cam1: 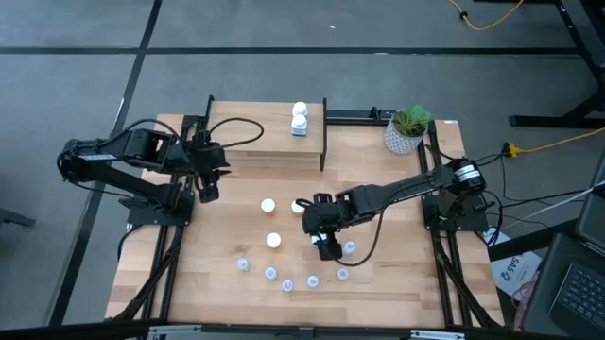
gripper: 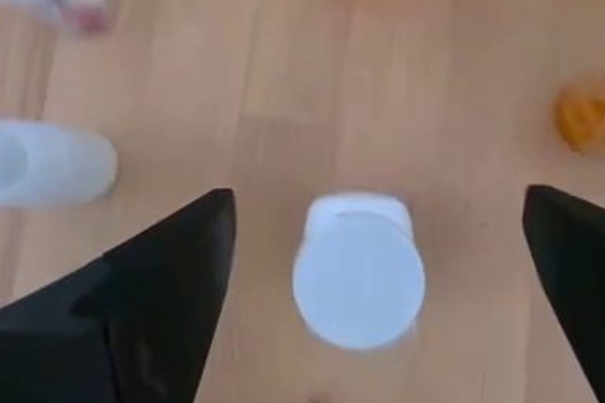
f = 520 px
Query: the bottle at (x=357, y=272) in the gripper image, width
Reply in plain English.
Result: 3.8 centimeters or so.
